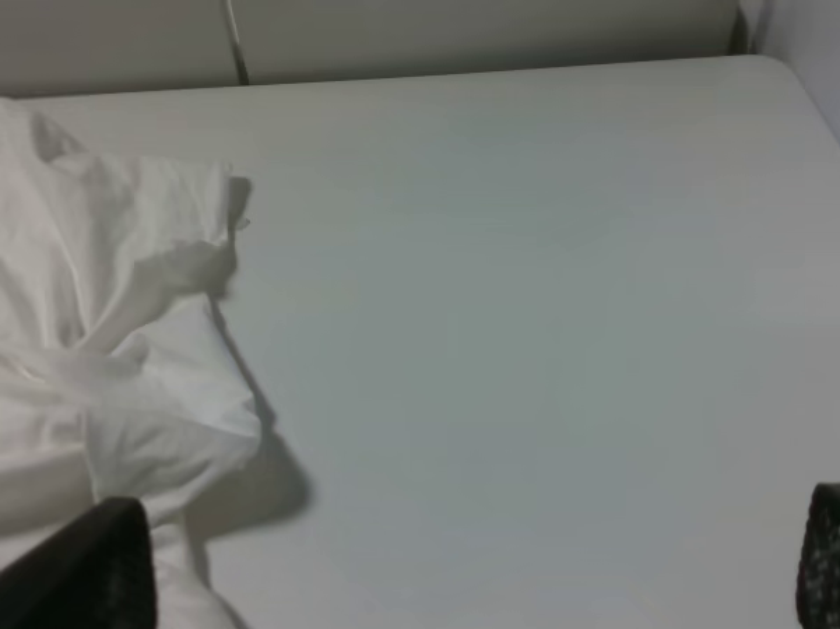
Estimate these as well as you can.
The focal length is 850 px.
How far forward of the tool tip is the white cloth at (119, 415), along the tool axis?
roughly 25.6 centimeters
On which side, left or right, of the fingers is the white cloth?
left
